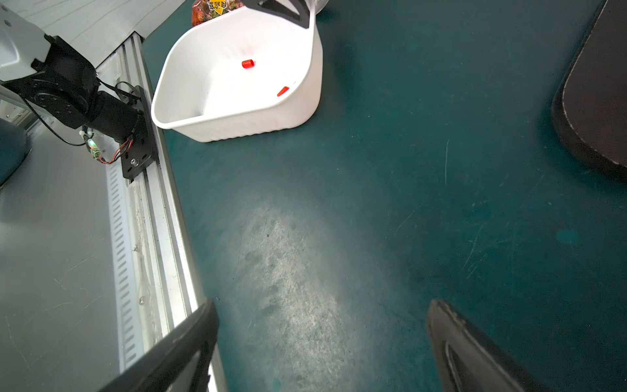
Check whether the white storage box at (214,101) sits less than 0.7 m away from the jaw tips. Yes.
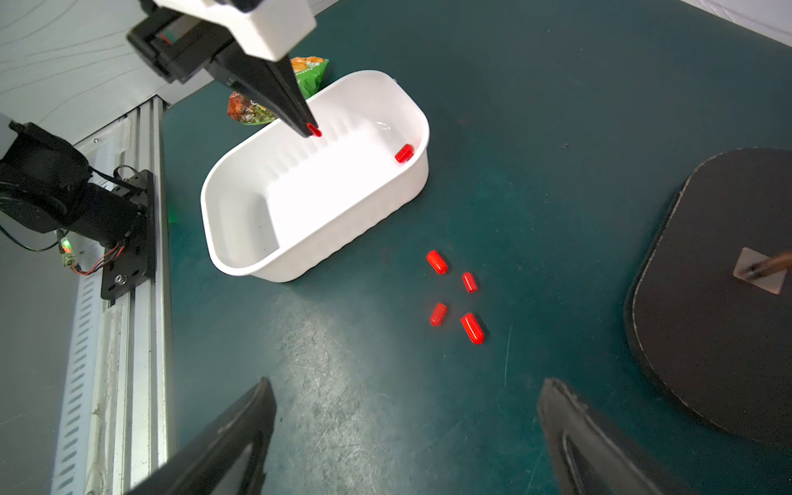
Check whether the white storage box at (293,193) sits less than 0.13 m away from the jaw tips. No.
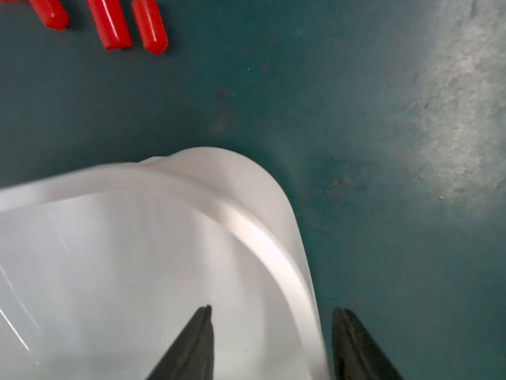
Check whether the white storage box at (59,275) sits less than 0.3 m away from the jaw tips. Yes.
